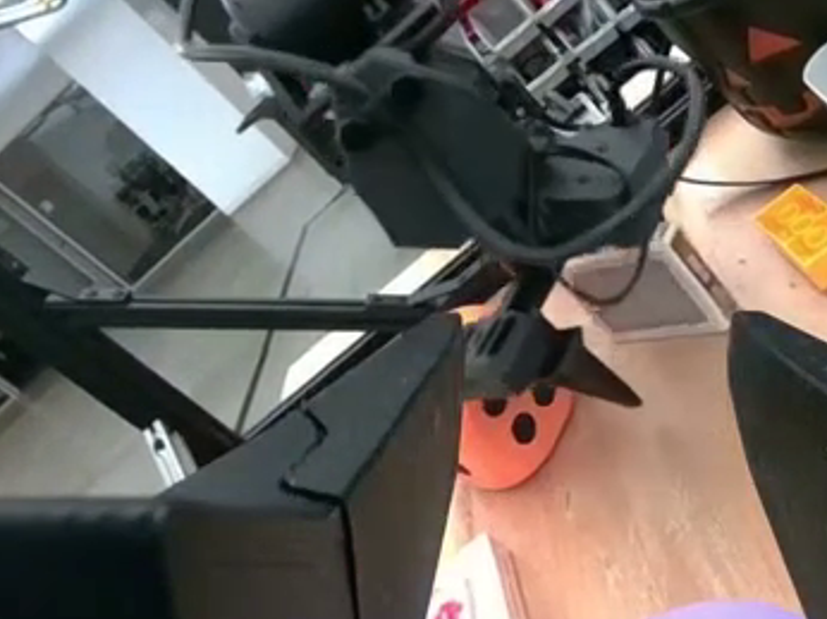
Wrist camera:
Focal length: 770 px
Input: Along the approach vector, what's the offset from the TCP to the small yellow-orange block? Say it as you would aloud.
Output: twenty-seven centimetres
